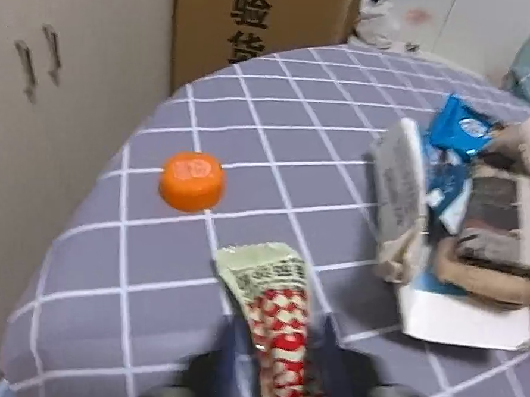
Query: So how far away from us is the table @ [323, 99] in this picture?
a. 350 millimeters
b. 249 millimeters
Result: b
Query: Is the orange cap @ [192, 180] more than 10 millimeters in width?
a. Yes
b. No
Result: a
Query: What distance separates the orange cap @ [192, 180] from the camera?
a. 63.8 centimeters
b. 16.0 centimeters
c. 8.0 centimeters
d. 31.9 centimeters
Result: b
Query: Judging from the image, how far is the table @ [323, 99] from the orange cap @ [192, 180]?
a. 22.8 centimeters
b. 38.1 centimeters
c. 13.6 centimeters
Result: c
